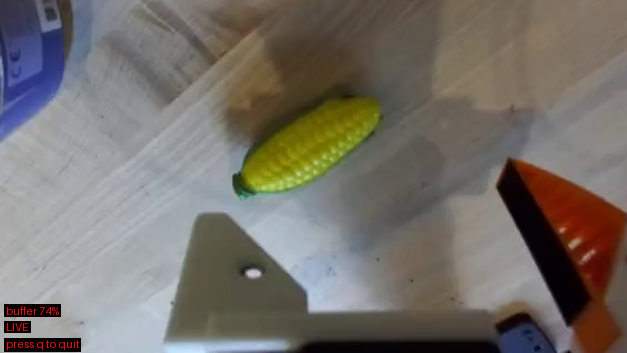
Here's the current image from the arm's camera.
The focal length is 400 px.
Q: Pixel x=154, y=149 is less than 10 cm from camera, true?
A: No.
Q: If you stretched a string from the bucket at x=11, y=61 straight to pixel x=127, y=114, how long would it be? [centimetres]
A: 8.8 cm.
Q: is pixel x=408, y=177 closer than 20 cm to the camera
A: No.
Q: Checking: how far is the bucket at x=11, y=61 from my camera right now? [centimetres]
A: 14.9 cm.
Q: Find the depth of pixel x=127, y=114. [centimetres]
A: 23.7 cm.
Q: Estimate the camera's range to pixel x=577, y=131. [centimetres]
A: 25.4 cm.
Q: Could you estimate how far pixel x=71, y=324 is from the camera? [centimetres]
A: 29.5 cm.
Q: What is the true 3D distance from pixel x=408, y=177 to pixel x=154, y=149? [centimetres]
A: 16.0 cm.
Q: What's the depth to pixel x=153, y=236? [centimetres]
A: 26.9 cm.
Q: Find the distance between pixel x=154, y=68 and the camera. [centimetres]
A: 22.7 cm.
